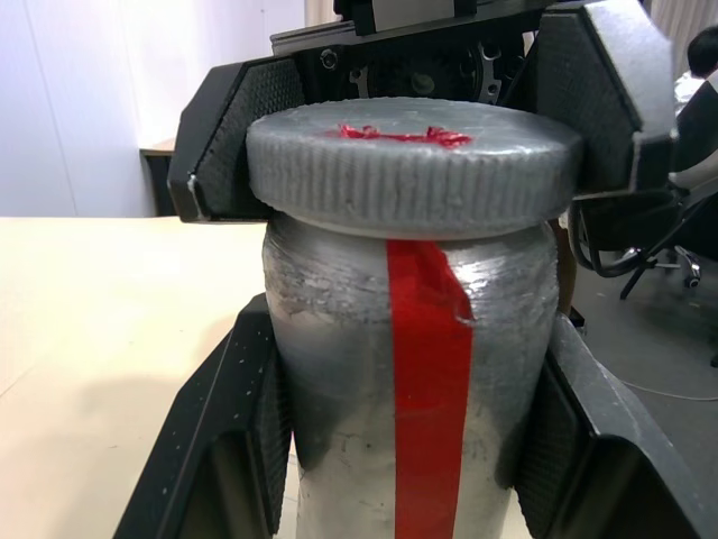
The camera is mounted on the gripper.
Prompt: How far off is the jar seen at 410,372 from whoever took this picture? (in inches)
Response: About 2.3 in.

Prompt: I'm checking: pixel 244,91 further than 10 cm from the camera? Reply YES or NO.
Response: NO.

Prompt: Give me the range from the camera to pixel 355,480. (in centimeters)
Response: About 6.9 cm.

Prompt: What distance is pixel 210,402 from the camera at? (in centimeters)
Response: About 6.2 cm.

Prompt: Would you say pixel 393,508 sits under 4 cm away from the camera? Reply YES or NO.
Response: NO.

